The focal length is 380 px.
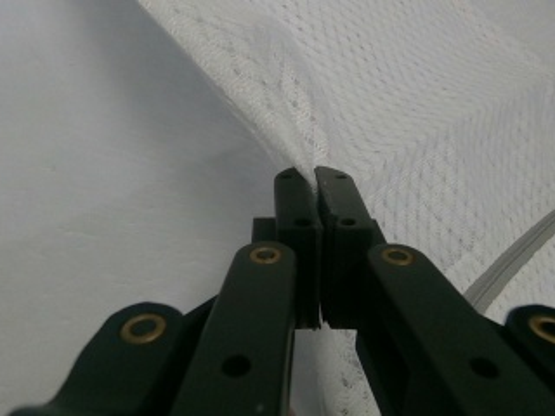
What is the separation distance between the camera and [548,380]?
2.00 inches

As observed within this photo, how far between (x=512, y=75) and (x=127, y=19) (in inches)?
8.72

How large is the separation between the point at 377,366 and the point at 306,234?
0.097ft

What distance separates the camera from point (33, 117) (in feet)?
0.379

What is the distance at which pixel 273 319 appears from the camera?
0.059m

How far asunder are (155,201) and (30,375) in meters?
0.056

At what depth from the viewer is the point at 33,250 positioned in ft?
0.341

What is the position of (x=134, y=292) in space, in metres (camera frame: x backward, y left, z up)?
(-0.110, 0.041, -0.024)

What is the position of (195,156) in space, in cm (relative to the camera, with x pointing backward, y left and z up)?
(-13.1, 2.8, 1.8)

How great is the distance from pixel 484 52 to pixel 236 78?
189 mm

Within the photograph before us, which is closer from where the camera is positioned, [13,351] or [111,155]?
[13,351]

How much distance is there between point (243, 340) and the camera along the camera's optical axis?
5.5 cm

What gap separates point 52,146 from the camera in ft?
0.377

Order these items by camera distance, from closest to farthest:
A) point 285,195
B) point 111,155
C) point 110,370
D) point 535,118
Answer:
point 110,370 → point 285,195 → point 111,155 → point 535,118

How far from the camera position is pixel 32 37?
0.404 ft

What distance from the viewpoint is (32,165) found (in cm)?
11.1

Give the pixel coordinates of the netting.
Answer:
[437, 111]

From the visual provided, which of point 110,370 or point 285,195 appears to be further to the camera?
point 285,195
